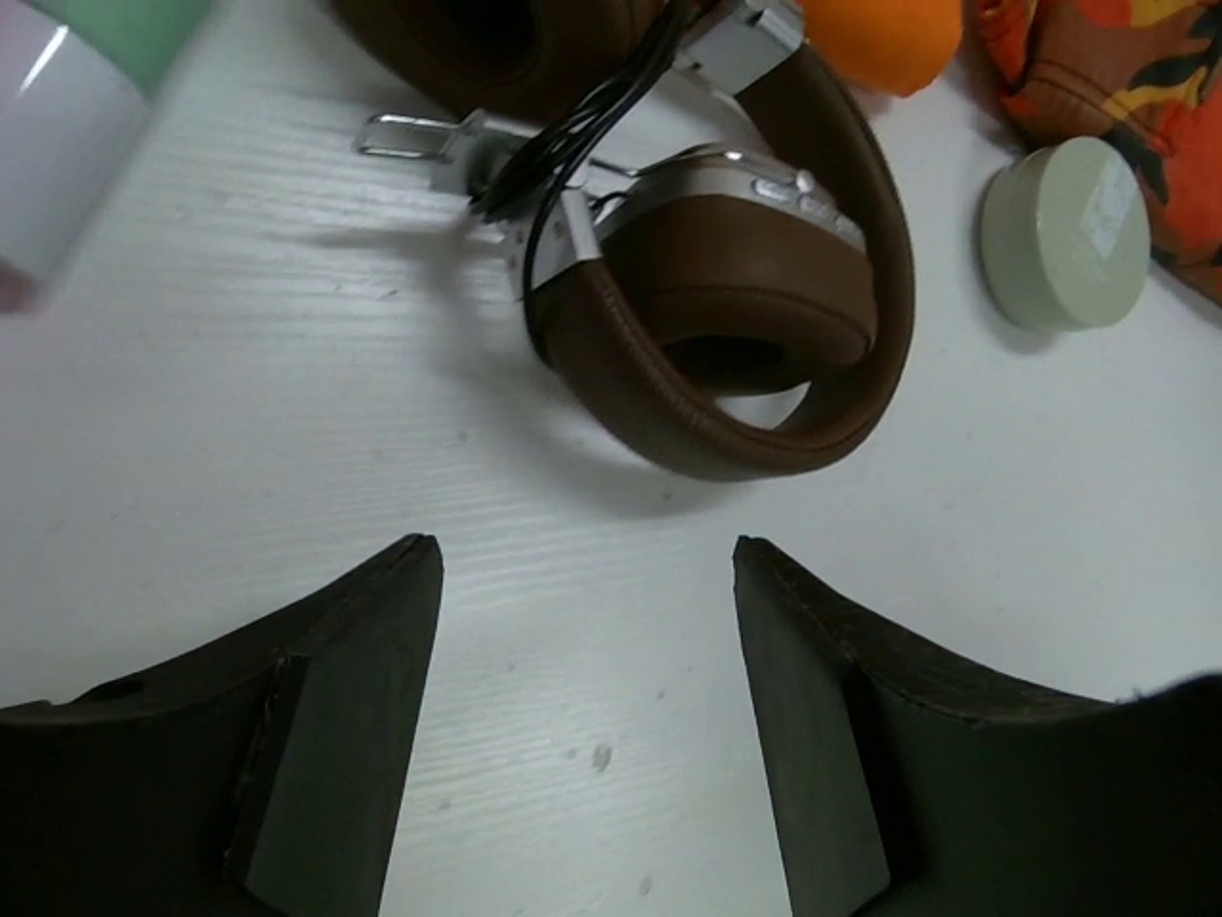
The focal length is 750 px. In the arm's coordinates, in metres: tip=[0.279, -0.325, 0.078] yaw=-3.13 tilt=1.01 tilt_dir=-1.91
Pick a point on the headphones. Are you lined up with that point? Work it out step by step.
Headphones: pixel (707, 287)
Spot straight below the gripper: (478, 535)
Offset right in the image ~ 0.032 m
Offset up in the image ~ 0.058 m
Image right, in the arm's axes = (cos(yaw), sin(yaw)) = (cos(-3.13), sin(-3.13)) = (-1.000, -0.012)
Image up, in the arm's axes = (-sin(yaw), cos(yaw)) = (0.012, -1.000)
Move = offset right * image right + offset up * image up = 0.032 * (-1.000, -0.012) + 0.058 * (0.012, -1.000) = (-0.031, -0.058) m
Target = tip + move = (0.279, -0.325) + (-0.031, -0.058) = (0.248, -0.383) m
Distance to move = sqrt((-0.031)**2 + (-0.058)**2) = 0.066 m
Lined up (within 0.02 m)? 0.066 >= 0.02, so no
